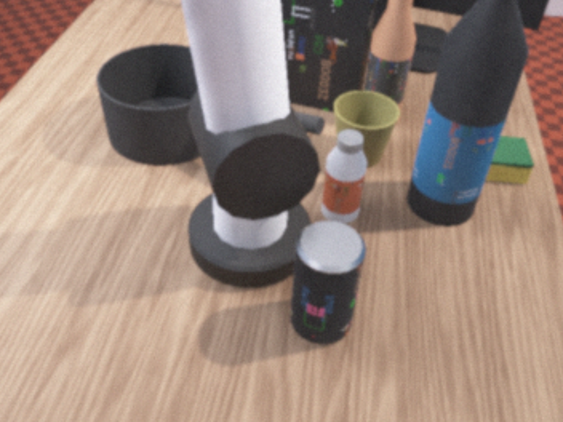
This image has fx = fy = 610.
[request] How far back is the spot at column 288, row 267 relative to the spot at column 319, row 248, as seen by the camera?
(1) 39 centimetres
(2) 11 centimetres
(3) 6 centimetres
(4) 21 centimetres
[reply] (2) 11 centimetres
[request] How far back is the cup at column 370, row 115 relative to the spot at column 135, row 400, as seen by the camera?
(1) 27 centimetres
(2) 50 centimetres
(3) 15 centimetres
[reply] (1) 27 centimetres
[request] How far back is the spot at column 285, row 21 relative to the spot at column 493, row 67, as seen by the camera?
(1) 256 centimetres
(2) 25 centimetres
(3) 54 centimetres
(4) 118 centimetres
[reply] (2) 25 centimetres
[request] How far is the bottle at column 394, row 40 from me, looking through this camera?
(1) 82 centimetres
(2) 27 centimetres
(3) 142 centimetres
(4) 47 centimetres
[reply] (1) 82 centimetres
